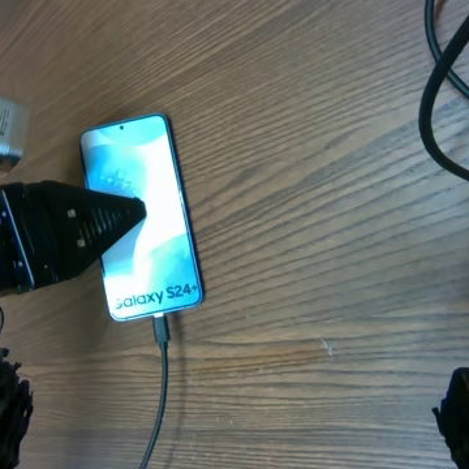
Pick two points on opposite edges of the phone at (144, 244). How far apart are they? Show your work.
Real size: about 16.5 cm
Opposite edges: (120, 122), (158, 312)
Size in pixels = sqrt((158 - 120)^2 + (312 - 122)^2) = 194 px
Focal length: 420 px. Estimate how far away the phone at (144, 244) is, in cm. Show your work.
Distance from the camera = focal length * real size / size in pixels = 420 * 16.5 / 194 = 35.7 cm
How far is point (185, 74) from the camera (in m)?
0.341
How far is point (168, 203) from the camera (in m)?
0.345
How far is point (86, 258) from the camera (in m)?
0.295
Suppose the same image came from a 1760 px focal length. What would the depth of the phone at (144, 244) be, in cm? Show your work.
Distance from the camera = focal length * real size / size in pixels = 1760 * 16.5 / 194 = 149.7 cm
